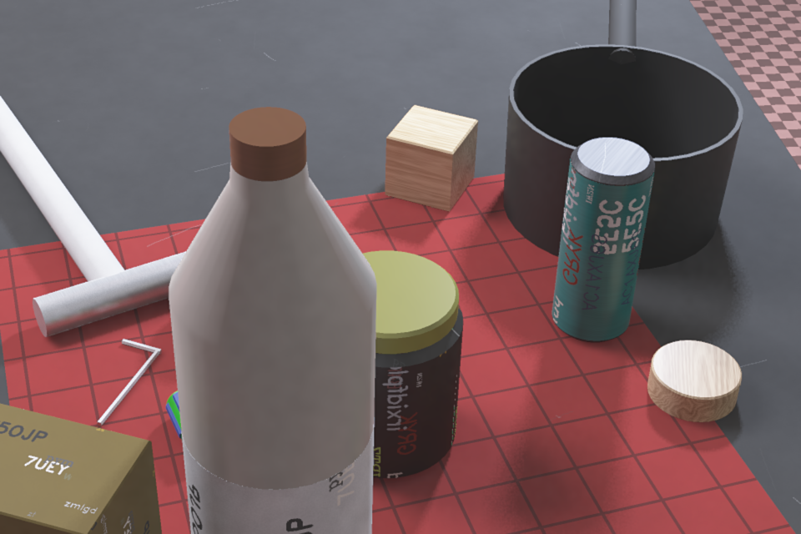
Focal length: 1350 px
closer to camera (the block at pixel x=430, y=158 vs the hex key at pixel x=134, y=379)	the hex key
the hammer at pixel x=81, y=244 observed depth	37.3 inches
the can at pixel x=602, y=238 depth (from camera)	33.8 inches
depth of the surface at x=740, y=123	38.0 inches
